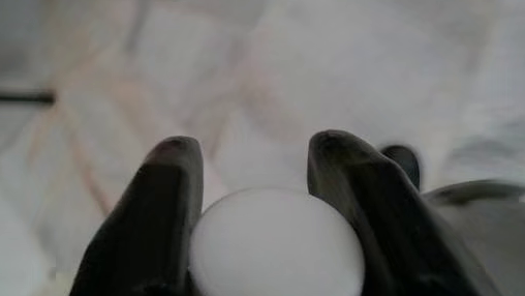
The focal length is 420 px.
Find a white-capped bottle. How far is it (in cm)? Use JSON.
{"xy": [275, 274], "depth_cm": 6.2}
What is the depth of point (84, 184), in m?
0.714
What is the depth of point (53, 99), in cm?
76.6
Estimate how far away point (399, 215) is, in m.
0.064
